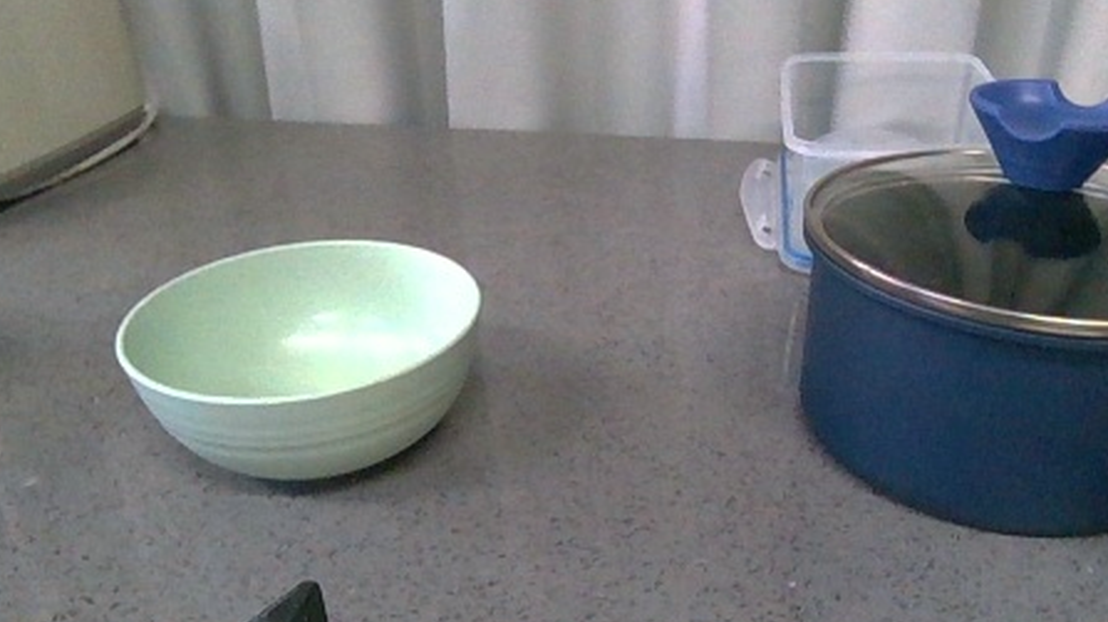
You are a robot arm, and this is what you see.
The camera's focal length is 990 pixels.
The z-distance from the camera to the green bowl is 43.7 cm.
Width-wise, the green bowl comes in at 12.3 cm.
